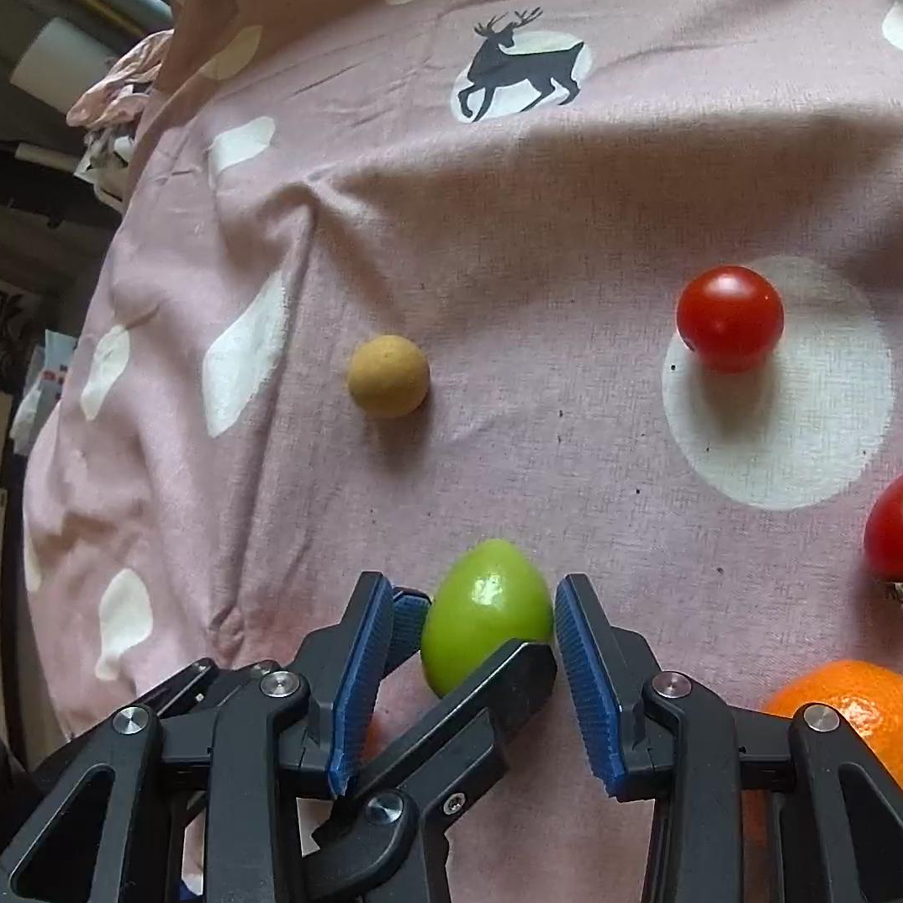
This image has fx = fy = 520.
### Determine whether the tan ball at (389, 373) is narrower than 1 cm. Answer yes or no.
no

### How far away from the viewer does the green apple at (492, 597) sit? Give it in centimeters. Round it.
roughly 12 cm

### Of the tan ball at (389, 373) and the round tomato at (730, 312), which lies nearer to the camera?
the round tomato

